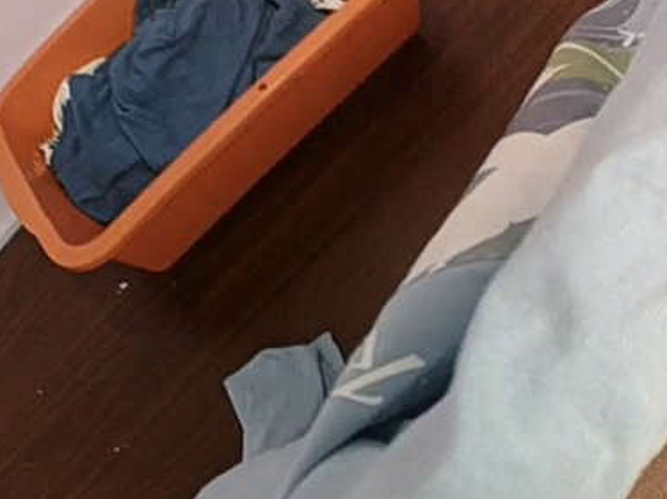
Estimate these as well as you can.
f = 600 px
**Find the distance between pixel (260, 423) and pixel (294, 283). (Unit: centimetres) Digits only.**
10.7

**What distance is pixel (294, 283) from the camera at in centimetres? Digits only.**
44.2

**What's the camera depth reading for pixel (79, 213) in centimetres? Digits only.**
47.2

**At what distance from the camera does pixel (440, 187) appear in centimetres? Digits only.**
43.2

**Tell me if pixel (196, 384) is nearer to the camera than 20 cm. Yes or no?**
no

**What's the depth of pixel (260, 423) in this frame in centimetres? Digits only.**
39.5

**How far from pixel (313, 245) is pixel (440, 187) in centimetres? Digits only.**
10.4

